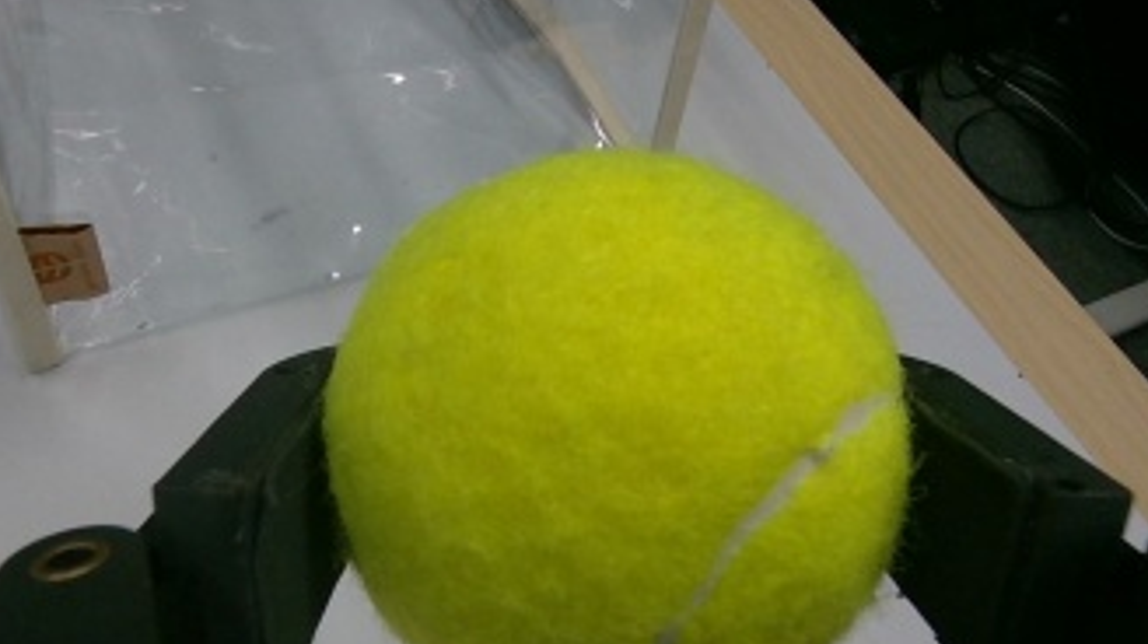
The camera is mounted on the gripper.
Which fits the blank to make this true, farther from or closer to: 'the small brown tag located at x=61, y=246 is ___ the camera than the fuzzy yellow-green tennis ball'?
farther from
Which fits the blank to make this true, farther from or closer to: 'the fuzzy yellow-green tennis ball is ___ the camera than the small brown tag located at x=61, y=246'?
closer to
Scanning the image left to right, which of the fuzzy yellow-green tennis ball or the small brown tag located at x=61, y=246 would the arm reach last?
the fuzzy yellow-green tennis ball
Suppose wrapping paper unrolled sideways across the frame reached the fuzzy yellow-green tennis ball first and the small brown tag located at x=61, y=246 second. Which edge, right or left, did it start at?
right
